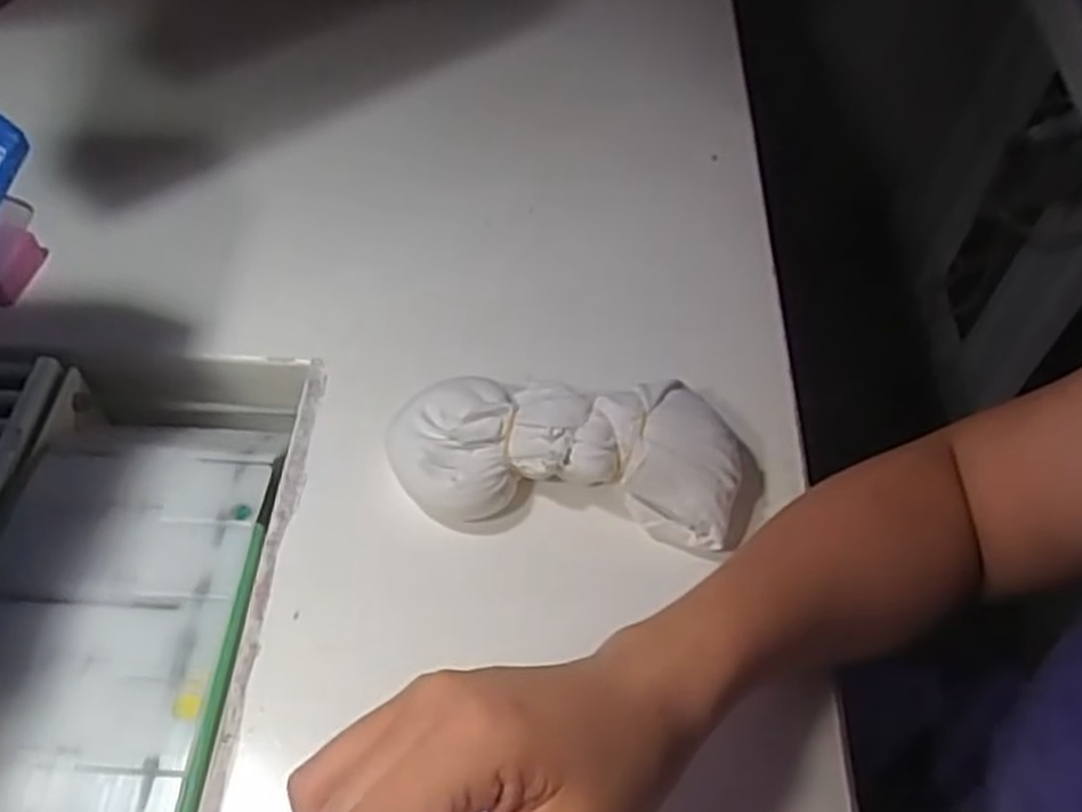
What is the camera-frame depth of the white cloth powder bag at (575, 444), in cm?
41.5
